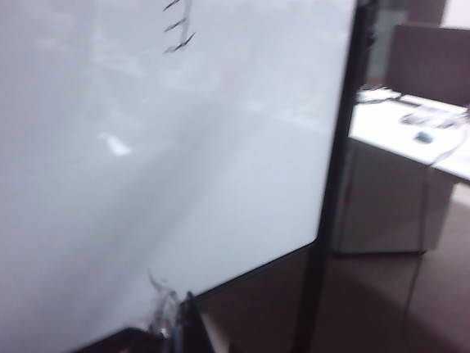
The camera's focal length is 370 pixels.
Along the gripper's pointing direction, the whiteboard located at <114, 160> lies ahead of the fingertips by 0.323 meters.
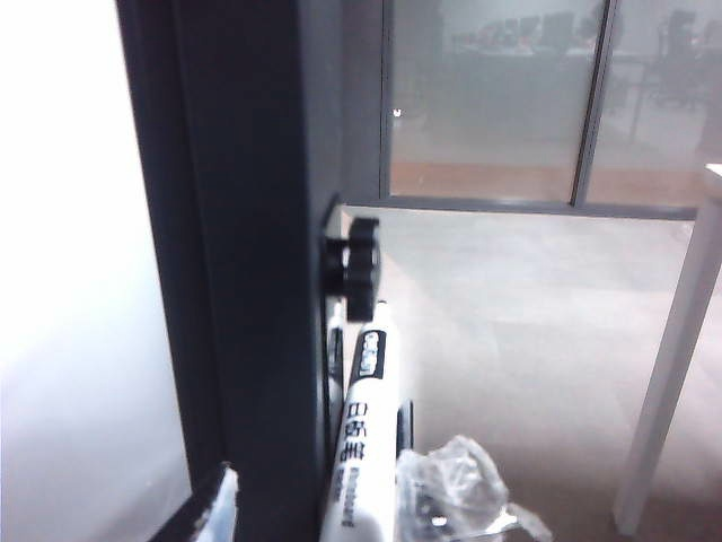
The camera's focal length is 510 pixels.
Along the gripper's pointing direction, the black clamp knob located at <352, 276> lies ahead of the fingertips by 0.021 meters.
